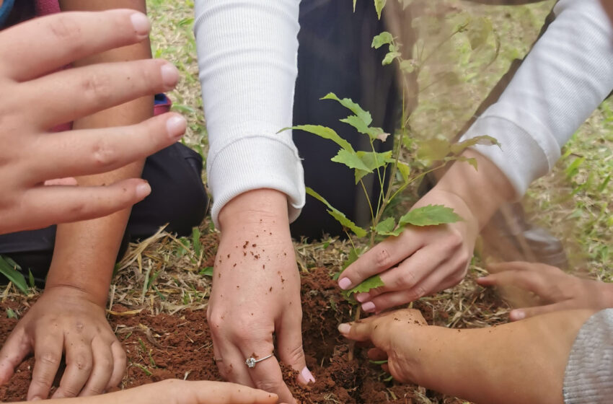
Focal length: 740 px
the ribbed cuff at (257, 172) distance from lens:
71.4 centimetres
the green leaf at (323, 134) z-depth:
62.9 centimetres
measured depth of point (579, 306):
45.5 centimetres
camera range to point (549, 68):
46.8 centimetres
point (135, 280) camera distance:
89.1 centimetres
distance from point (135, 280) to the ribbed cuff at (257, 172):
26.7 centimetres
